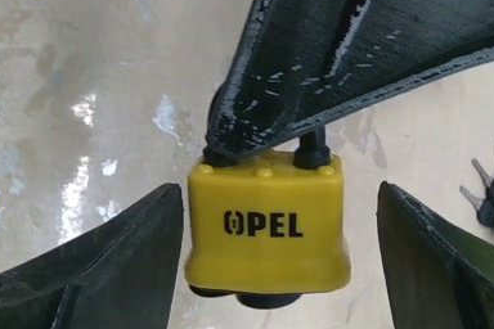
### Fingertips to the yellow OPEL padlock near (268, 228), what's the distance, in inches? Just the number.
0.5

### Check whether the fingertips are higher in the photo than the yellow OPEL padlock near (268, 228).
yes

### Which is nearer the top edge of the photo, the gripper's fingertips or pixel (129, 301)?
the gripper's fingertips

